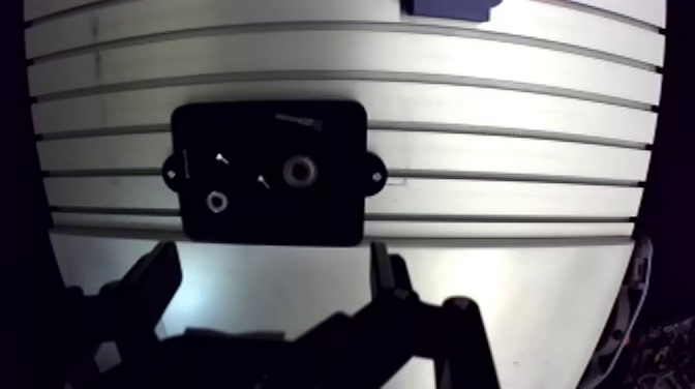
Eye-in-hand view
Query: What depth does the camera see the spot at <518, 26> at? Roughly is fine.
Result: approx. 348 mm
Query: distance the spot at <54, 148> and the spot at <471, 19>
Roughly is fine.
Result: approx. 504 mm
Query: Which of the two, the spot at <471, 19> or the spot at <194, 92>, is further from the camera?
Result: the spot at <194, 92>
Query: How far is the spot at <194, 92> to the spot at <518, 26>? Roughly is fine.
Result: approx. 342 mm
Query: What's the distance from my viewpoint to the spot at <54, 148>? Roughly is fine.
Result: approx. 403 mm
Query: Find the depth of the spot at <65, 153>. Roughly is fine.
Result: approx. 406 mm
